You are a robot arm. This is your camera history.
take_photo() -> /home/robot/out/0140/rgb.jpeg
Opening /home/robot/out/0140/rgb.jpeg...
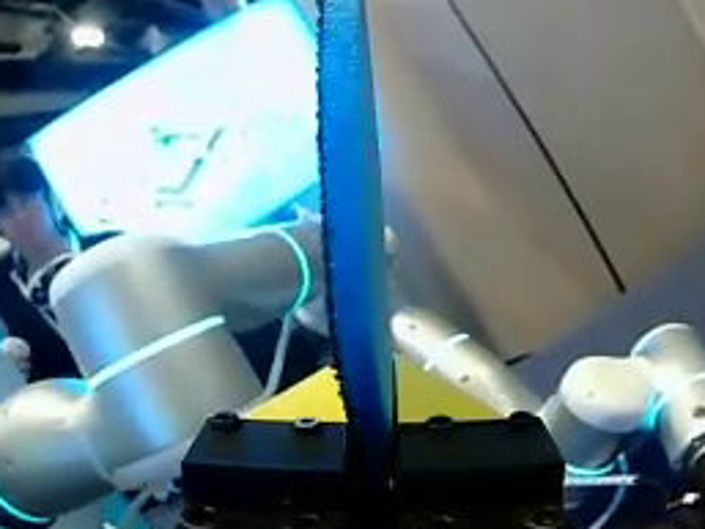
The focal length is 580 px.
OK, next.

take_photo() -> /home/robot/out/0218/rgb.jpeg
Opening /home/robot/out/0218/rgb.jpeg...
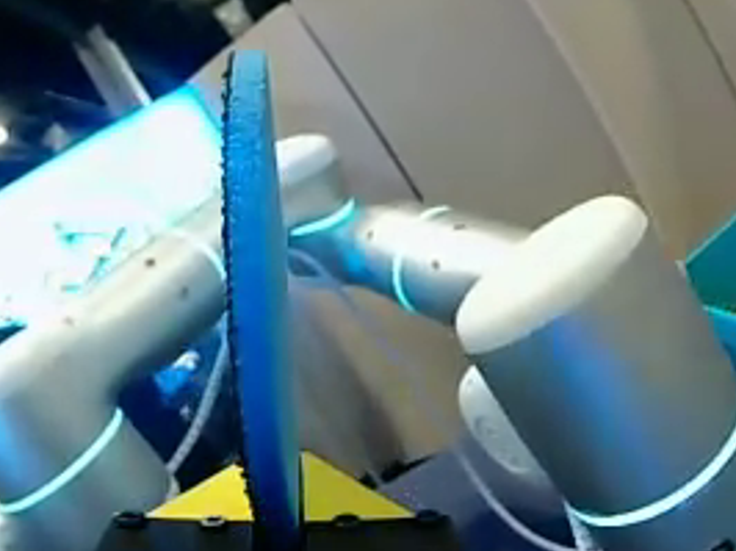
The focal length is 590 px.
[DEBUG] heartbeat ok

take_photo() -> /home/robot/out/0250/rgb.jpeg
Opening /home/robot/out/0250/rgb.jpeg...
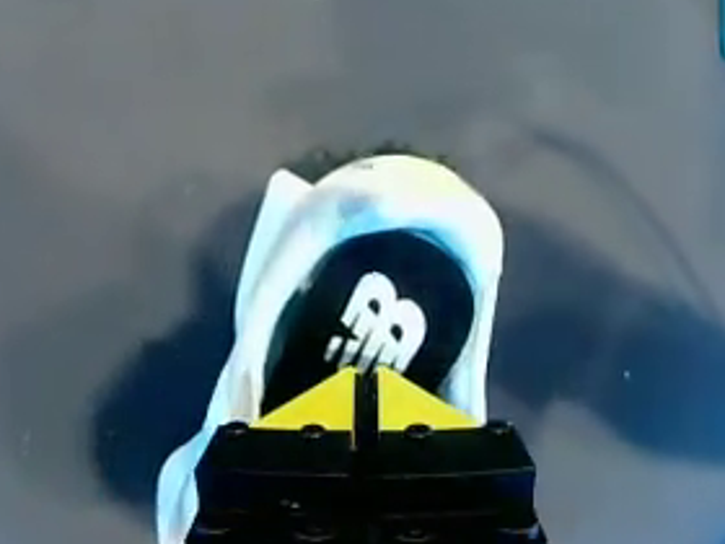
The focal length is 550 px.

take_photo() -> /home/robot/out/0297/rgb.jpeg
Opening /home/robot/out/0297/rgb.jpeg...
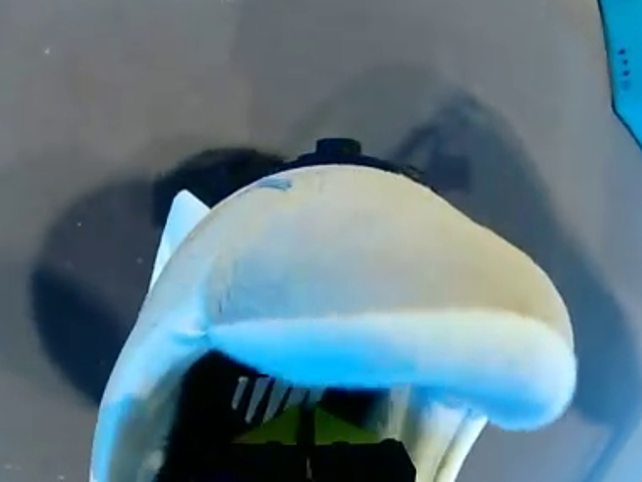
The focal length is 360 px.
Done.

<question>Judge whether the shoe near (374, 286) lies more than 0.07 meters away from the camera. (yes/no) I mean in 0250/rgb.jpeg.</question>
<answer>Yes</answer>
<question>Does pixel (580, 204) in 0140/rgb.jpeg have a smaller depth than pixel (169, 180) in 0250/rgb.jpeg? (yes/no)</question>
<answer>No</answer>
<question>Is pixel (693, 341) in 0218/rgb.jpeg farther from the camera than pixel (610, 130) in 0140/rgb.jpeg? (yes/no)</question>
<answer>No</answer>
